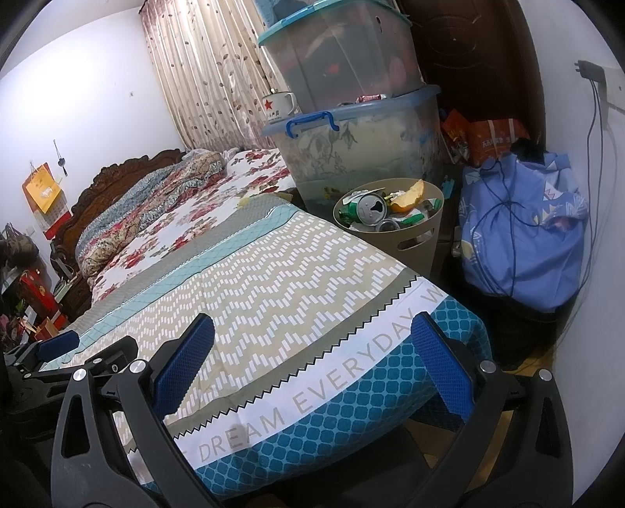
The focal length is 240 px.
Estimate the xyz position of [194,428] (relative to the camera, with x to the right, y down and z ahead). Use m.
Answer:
(-0.117, 0.176, 0.170)

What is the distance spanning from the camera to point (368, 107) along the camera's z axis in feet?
1.463

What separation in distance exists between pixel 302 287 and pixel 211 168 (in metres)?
1.497

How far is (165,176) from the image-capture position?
1.795m

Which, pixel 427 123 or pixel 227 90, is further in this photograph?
pixel 227 90

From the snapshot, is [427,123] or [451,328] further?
[427,123]

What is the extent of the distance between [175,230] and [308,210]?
646mm

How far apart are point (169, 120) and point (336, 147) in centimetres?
247.2

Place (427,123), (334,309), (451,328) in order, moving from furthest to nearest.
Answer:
(427,123) → (334,309) → (451,328)

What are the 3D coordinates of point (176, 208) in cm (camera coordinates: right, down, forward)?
(-88.9, -28.5, 137.8)

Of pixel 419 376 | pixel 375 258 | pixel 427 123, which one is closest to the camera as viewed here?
pixel 419 376

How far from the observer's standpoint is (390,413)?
0.155 m

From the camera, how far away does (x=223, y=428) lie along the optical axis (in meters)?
0.168

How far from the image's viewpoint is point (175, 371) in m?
0.071

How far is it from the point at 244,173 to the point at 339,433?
148.0 centimetres

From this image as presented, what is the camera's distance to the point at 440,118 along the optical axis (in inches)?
37.00

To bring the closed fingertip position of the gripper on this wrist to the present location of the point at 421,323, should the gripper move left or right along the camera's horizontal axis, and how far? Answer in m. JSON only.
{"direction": "right", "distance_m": 0.050}

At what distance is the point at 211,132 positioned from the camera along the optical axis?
1811mm

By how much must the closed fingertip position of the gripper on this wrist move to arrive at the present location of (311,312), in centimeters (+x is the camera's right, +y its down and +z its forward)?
(-0.2, 3.1, 13.7)

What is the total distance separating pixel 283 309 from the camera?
0.923 ft

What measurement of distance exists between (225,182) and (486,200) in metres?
1.373

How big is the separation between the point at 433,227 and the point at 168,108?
2.833 m

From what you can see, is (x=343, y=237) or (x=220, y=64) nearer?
(x=343, y=237)

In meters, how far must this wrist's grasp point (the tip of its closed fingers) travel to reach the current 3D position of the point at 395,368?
0.107

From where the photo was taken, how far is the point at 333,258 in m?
0.332

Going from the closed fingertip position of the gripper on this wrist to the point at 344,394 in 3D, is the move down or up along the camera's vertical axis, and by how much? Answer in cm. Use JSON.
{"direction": "down", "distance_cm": 8.3}

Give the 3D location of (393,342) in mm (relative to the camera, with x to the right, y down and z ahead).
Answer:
(75, 84, 202)
